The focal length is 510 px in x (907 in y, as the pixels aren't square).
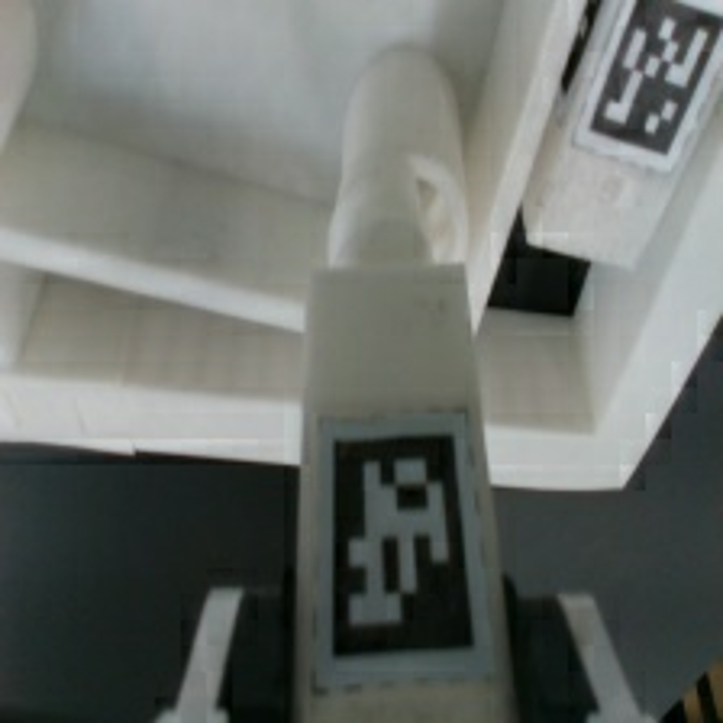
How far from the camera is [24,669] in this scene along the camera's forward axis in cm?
34.6

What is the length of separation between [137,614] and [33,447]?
4.05 inches

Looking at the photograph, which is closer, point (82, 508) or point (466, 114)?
point (466, 114)

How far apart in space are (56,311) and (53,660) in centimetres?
23.5

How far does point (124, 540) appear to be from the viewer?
263mm

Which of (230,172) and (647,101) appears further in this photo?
(230,172)

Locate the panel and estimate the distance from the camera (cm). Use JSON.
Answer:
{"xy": [162, 195], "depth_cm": 14.6}

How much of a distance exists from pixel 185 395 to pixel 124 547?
0.132 m

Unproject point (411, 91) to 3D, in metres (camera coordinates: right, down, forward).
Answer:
(0.012, -0.038, 0.131)

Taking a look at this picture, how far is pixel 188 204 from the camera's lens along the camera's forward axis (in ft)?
0.482

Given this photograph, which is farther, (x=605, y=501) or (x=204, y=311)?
(x=605, y=501)

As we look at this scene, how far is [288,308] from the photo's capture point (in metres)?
0.143

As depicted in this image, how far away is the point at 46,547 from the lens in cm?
26.7

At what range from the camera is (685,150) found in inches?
4.70

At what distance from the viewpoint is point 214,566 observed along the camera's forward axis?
0.903 feet

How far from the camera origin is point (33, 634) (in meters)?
0.319

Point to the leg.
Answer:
(395, 421)

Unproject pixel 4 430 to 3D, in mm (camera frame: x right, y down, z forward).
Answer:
(-122, 14, 172)

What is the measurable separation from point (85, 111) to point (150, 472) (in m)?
0.114
